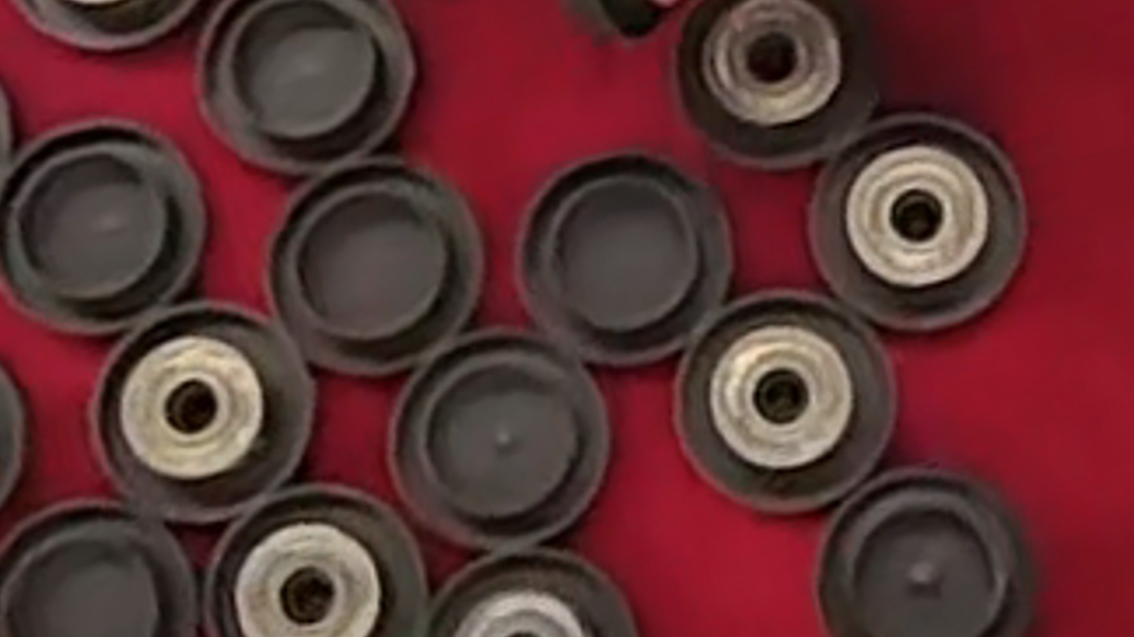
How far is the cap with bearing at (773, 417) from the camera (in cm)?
34.8
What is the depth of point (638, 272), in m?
0.350
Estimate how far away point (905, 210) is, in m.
0.349
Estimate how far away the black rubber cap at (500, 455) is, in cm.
34.8
